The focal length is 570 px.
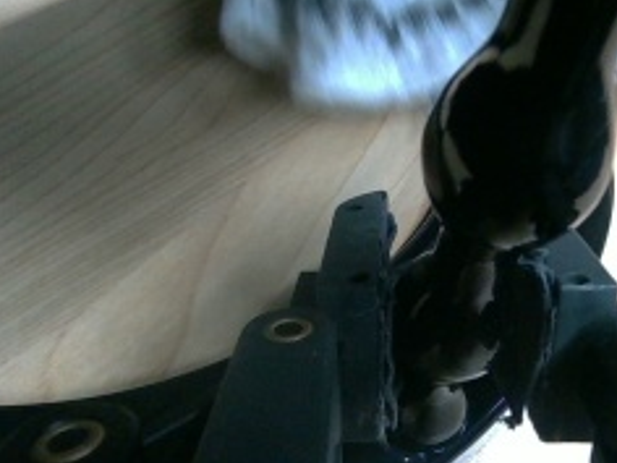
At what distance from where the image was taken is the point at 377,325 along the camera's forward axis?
0.258ft

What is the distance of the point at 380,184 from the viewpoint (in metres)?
0.152

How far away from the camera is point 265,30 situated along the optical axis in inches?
5.96

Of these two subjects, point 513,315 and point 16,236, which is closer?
point 513,315

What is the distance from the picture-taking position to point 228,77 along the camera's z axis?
0.179 metres

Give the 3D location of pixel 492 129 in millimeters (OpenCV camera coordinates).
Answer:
(21, -12, 63)

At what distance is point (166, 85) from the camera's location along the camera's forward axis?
176 mm

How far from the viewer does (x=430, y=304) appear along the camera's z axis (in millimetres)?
86

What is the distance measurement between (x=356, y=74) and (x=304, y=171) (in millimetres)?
29

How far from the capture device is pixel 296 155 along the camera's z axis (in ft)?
0.520

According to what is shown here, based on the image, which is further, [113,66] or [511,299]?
[113,66]

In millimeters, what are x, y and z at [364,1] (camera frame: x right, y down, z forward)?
(15, -60, 150)

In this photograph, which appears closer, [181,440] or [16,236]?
[181,440]

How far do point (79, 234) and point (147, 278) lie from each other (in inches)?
0.83

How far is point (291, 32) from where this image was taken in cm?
14.8

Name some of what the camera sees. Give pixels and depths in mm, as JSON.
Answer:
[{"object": "cloth", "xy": [362, 11], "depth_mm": 150}, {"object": "beaded black stem", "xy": [513, 142], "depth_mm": 62}]

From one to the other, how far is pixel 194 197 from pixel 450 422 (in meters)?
0.087
